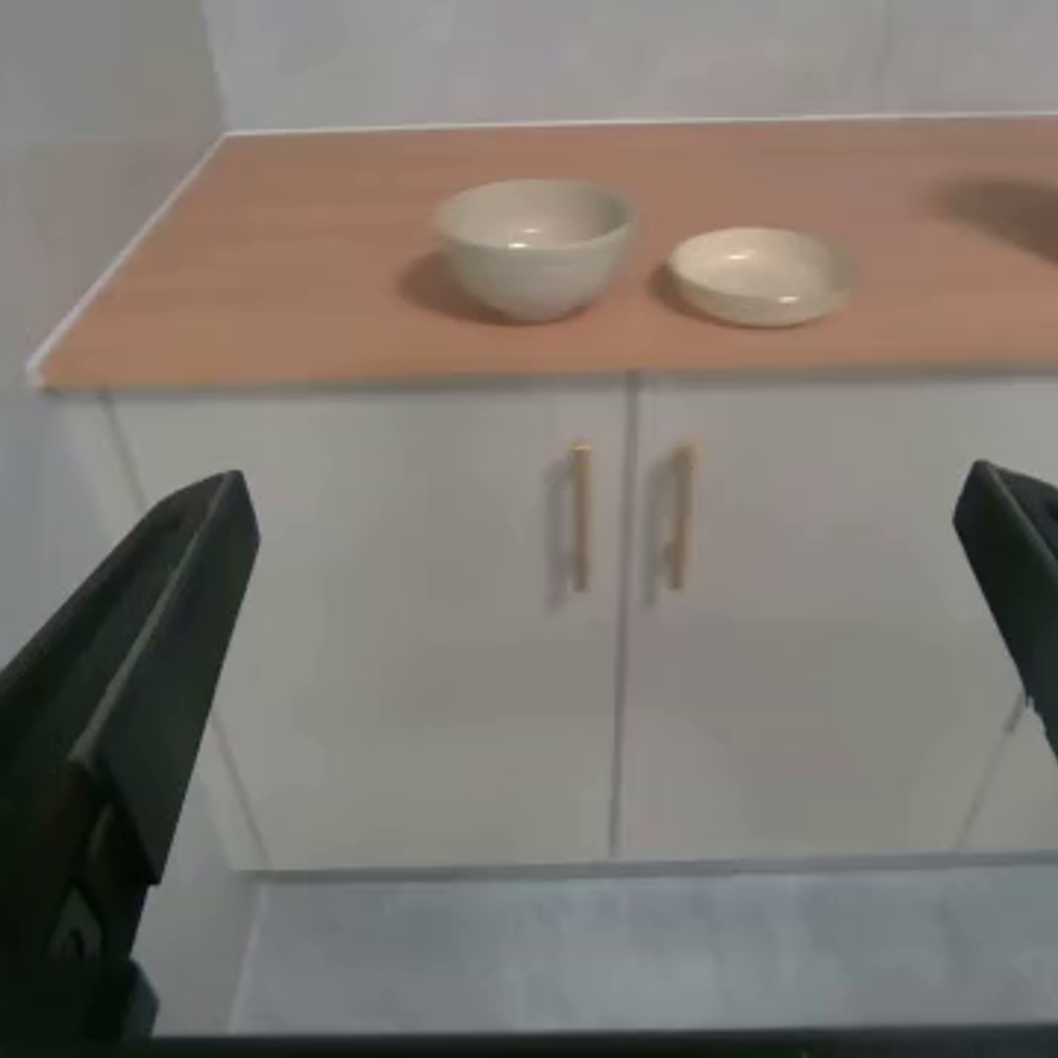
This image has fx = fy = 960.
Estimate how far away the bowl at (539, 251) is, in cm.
62.7
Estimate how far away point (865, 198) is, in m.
0.88
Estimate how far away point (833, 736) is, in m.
0.93
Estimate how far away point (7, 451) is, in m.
0.63
